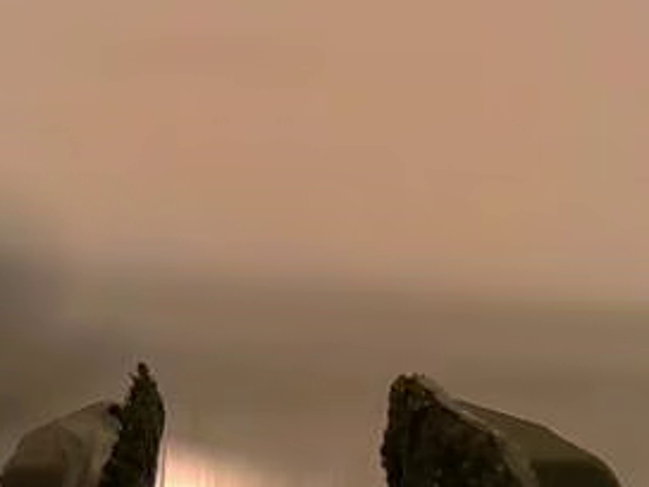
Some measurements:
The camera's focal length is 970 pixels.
If I'm looking through this camera, how far away is the surface at [335, 187] in inches? A rough figure will do. Number only.
Answer: 11
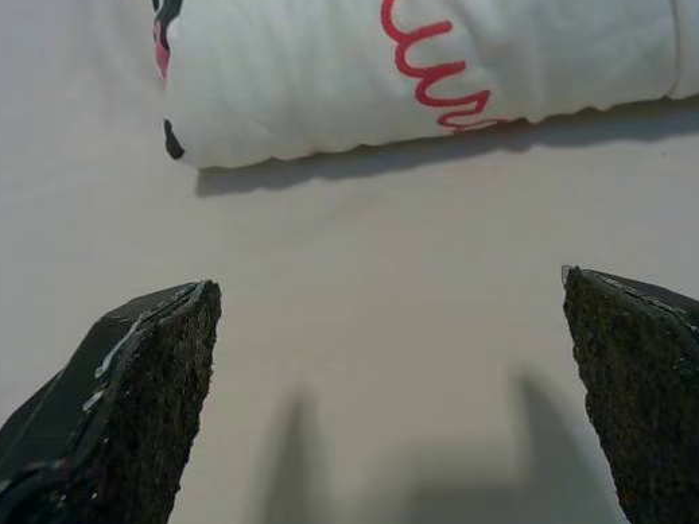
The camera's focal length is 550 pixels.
If I'm looking through this camera, how far away is the surface at [566, 125] in inches? A rough figure will do. Number only.
Answer: 8
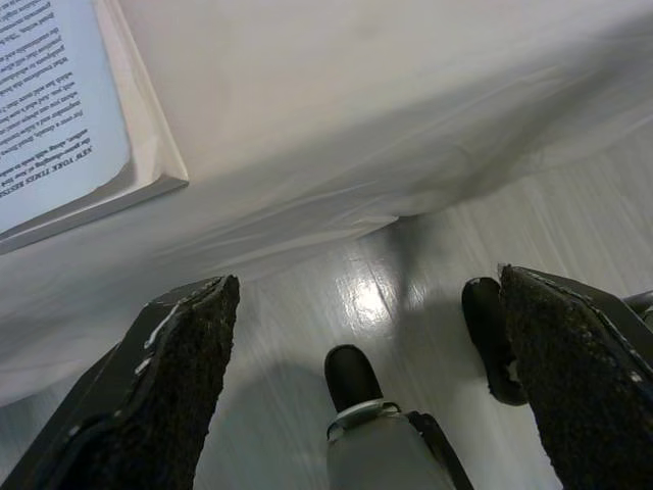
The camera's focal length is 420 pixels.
If I'm looking through this camera, how far away is the surface at [536, 356] in inches? A rough figure will do. Number only.
Answer: 3
